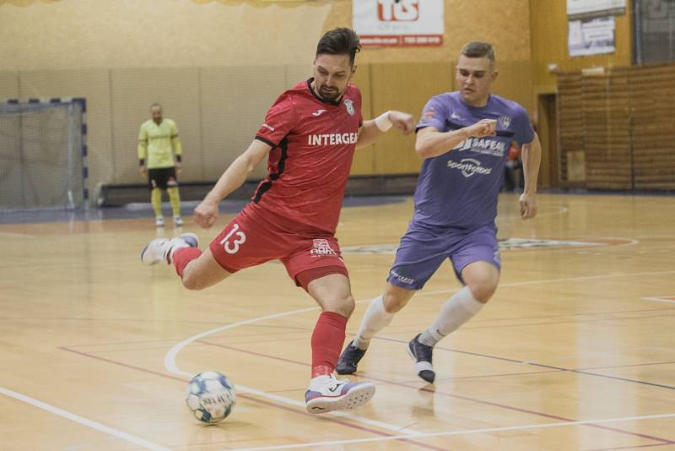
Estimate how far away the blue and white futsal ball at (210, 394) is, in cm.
569.1
